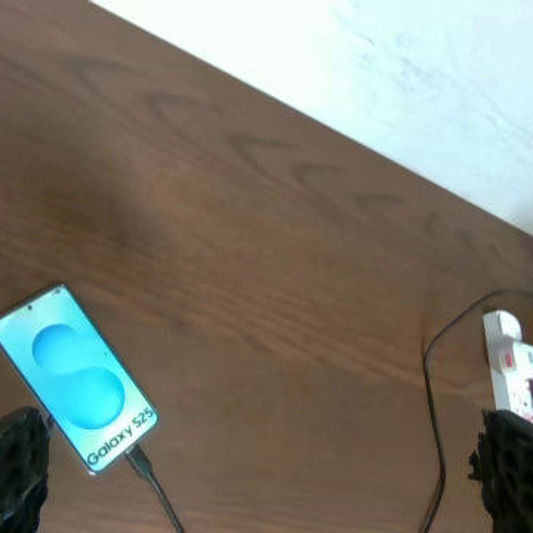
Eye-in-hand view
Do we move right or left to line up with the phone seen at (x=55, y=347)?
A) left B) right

A

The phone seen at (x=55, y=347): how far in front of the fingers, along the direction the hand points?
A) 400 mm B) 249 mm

B

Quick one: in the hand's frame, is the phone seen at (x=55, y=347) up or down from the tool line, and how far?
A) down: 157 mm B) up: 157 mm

A

